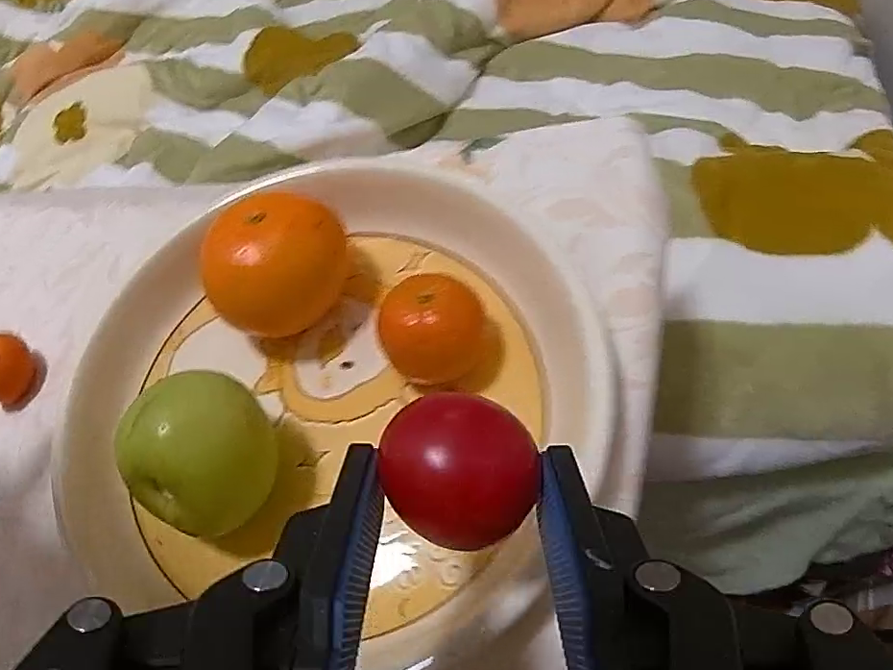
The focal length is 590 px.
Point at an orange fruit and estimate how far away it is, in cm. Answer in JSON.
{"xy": [275, 251], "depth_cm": 19.5}
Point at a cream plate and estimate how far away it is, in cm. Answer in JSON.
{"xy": [328, 385], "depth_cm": 21.1}
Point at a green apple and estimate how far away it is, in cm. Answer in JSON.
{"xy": [195, 446], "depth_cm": 15.3}
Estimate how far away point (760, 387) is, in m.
0.329
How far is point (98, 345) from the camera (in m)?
0.207
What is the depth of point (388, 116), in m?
0.546
